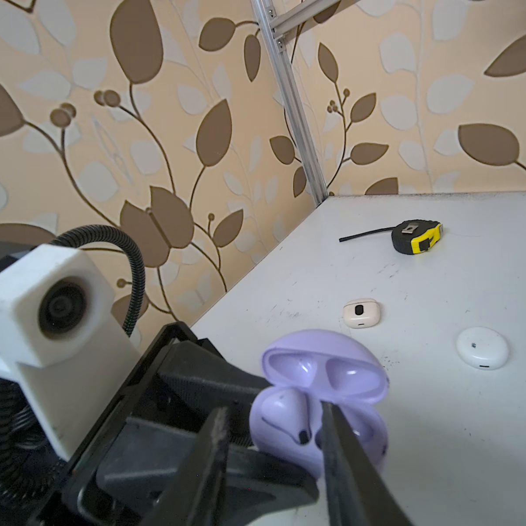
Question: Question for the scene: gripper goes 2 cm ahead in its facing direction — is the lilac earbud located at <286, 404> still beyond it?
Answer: No.

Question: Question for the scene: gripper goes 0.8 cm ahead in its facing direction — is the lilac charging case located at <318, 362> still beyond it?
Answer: Yes.

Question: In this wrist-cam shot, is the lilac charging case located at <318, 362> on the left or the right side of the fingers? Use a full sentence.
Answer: To grasp the lilac charging case located at <318, 362>, the jaws have to slide right.

